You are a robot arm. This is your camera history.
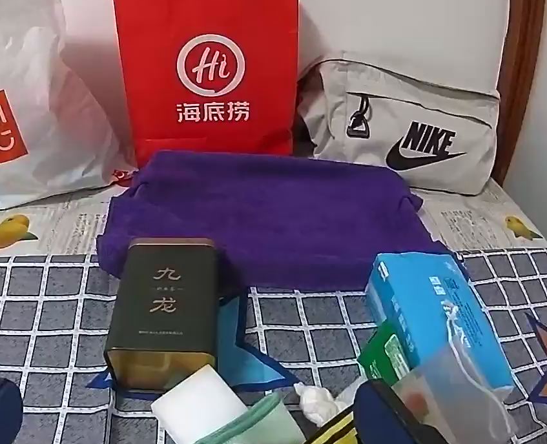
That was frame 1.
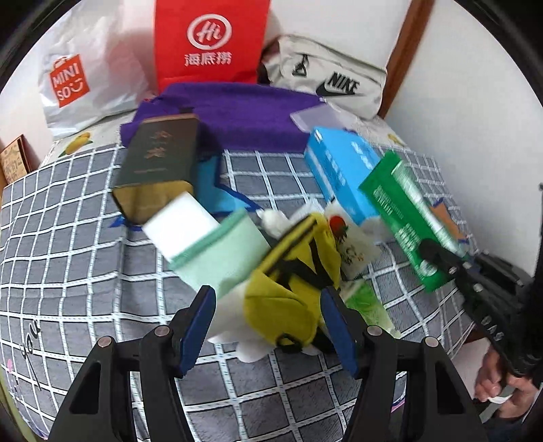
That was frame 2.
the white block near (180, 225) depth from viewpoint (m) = 0.149
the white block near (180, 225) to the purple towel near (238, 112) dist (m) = 0.283
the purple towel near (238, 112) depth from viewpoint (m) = 0.330
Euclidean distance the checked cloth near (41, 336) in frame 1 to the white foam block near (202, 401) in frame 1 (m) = 0.176
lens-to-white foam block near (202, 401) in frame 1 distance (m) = 0.234
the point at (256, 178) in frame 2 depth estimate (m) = 0.250
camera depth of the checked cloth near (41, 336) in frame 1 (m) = 0.300
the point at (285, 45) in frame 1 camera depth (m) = 0.479
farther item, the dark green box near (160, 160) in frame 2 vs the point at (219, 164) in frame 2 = point at (219, 164) in frame 2
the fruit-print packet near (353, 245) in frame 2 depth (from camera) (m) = 0.173
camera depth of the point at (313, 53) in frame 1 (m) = 0.620
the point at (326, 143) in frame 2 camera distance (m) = 0.232
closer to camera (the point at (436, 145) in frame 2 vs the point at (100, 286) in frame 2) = point at (100, 286) in frame 2
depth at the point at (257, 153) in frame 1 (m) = 0.547
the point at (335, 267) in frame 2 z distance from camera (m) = 0.172
